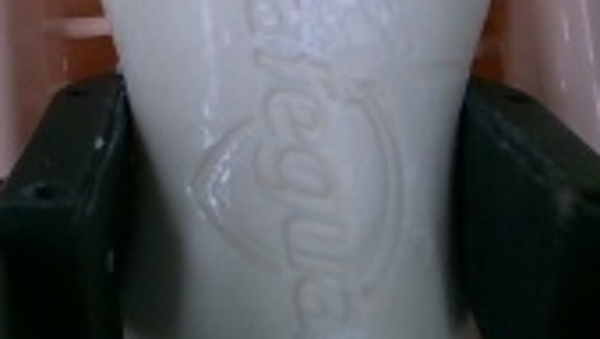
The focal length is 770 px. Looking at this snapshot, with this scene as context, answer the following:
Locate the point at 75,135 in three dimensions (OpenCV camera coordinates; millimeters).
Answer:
(-23, -3, 78)

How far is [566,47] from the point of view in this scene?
4.08 inches

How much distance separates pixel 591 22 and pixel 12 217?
0.251ft

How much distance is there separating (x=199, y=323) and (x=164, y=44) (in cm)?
2.8

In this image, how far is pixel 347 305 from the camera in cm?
7.7

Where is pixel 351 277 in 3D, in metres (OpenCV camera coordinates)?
(0.005, 0.010, 0.077)

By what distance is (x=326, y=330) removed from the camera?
0.08 m

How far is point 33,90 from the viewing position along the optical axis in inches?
3.78

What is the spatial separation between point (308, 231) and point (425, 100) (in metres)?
0.02

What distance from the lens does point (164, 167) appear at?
3.12 inches

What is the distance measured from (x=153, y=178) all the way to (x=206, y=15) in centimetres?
1.8

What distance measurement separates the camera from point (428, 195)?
0.270 feet

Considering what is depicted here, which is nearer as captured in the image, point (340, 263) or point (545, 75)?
point (340, 263)

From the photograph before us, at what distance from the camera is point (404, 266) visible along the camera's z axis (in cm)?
7.9

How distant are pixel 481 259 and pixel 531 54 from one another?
0.098 feet

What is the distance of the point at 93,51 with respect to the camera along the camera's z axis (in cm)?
9.1

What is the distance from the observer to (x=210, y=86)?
0.08 meters

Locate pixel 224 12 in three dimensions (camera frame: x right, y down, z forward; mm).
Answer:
(-8, -16, 75)

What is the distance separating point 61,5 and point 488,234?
0.06 metres
